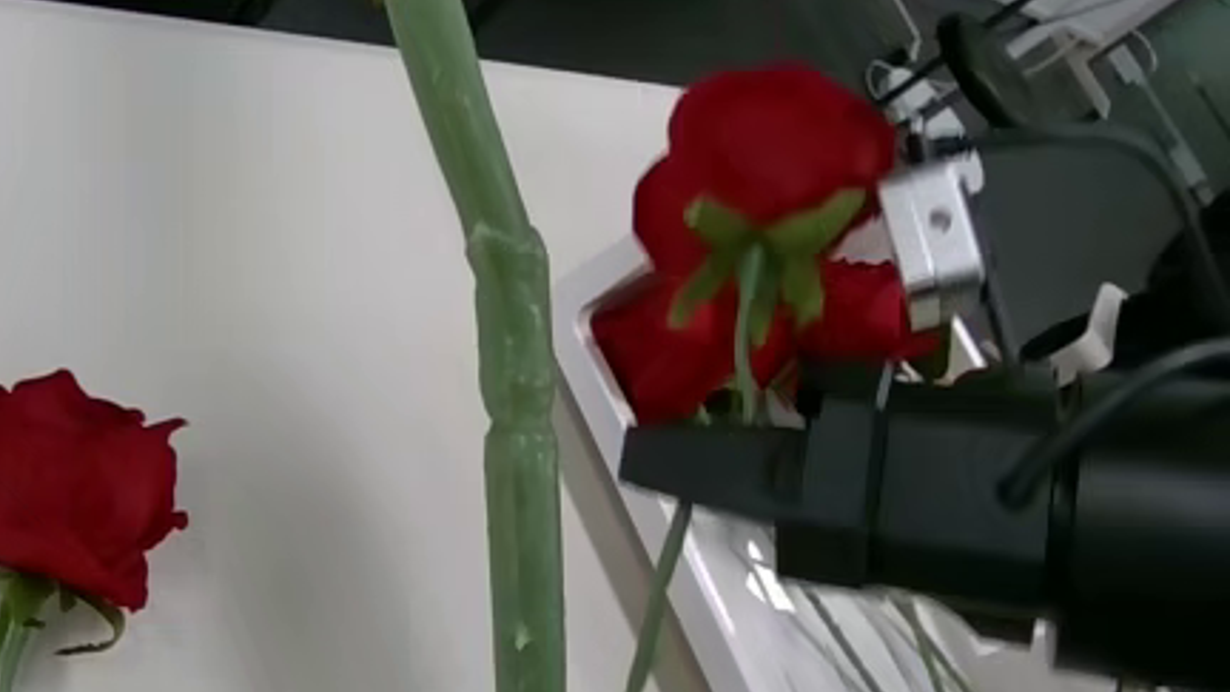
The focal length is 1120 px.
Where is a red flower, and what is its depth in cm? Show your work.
Location: (61, 479)
Edge pixels: (8, 567), (85, 393)
Span in the image = sqrt((85 - 8)^2 + (567 - 393)^2) = 190 px
True span: about 6.0 cm
Depth = focal length * true span / span in the image = 1120 * 6.0 / 190 = 35.4 cm
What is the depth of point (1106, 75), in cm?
499.1
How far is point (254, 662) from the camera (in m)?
0.428
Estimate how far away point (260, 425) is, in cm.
48.2
